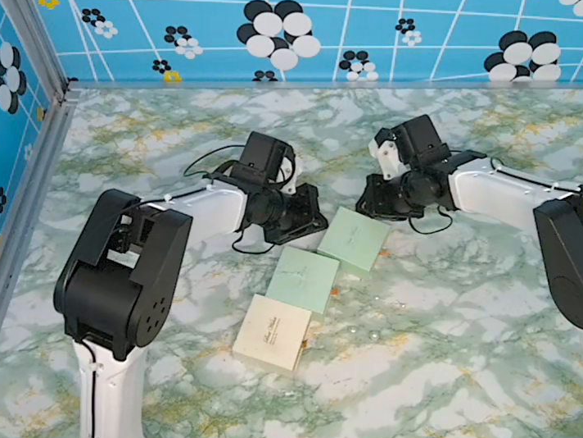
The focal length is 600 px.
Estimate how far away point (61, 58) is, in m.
1.22
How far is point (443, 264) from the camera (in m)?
0.97
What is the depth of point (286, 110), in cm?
119.1
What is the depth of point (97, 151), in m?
1.13
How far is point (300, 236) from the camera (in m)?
0.93
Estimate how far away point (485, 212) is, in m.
0.73
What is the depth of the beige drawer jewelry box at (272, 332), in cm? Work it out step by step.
Physical size ≈ 9.4 cm
Endpoints: (241, 321), (302, 344)
Size in pixels = sqrt((302 - 241)^2 + (344 - 321)^2) = 65 px
Depth = focal length * physical size / size in pixels = 600 * 9.4 / 65 = 86.8 cm
